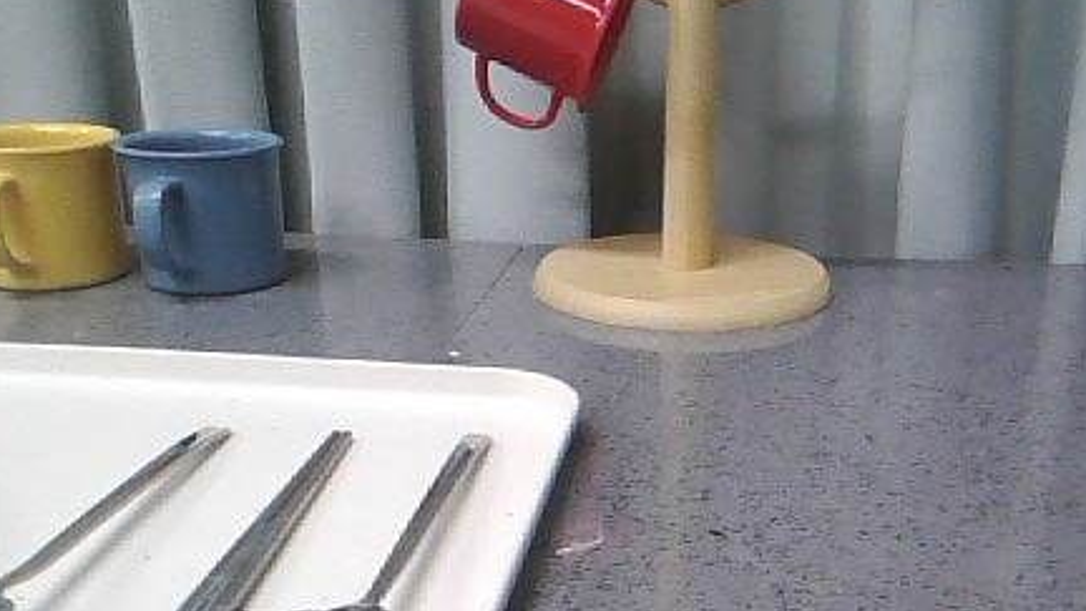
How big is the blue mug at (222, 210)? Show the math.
True size: about 6.6 cm
Endpoints: (130, 212), (279, 209)
Apparent size = sqrt((279 - 130)^2 + (212 - 209)^2) = 149 px
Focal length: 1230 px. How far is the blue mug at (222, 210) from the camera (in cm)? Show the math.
Distance = focal length * true size / apparent size = 1230 * 6.6 / 149 = 54.5 cm
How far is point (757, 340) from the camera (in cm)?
55.0
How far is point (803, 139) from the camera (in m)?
0.694
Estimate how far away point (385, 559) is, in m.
0.348
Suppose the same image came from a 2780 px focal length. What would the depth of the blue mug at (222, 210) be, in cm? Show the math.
Distance = focal length * true size / apparent size = 2780 * 6.6 / 149 = 123.1 cm
